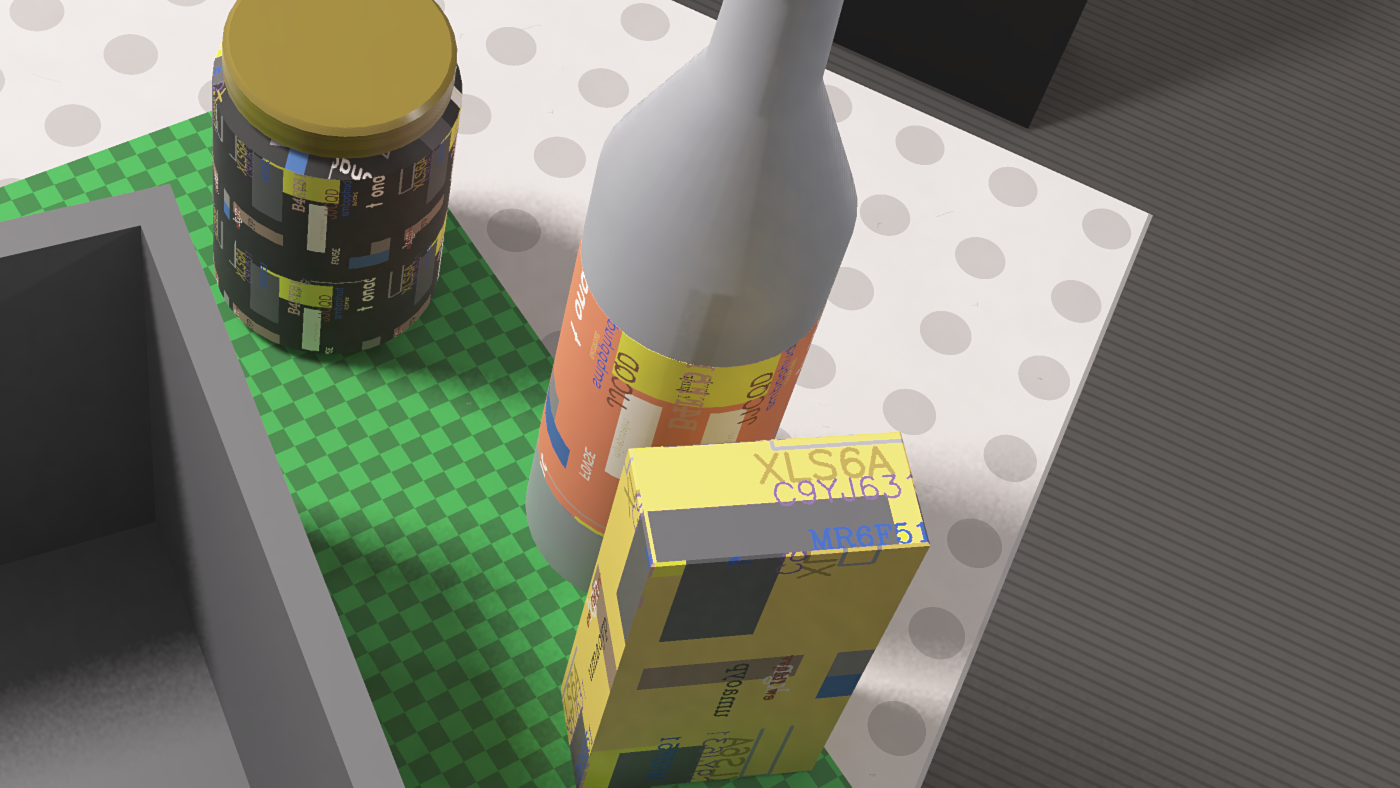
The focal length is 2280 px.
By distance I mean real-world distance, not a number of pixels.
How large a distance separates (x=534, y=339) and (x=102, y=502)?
17.3 centimetres

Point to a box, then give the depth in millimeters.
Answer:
[737, 605], 645 millimeters

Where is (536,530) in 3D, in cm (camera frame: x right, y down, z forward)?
(-5.6, 4.7, 78.7)

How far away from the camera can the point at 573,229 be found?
86.9cm

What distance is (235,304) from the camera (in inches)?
31.88

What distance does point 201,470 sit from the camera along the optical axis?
0.644 metres

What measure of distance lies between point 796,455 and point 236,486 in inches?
6.13

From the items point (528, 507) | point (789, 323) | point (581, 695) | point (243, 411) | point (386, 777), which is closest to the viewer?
point (386, 777)

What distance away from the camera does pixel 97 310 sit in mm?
655

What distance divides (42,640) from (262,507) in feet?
0.610

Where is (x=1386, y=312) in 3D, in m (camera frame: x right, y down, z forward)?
(0.620, -0.074, 2.057)

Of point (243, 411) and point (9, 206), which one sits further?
point (9, 206)

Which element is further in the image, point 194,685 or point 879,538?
point 194,685

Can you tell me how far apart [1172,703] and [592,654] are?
1.178 meters

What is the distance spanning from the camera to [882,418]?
84.7cm

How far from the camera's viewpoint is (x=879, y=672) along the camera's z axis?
0.789m

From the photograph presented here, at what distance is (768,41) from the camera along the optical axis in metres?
0.580

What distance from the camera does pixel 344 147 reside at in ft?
2.365
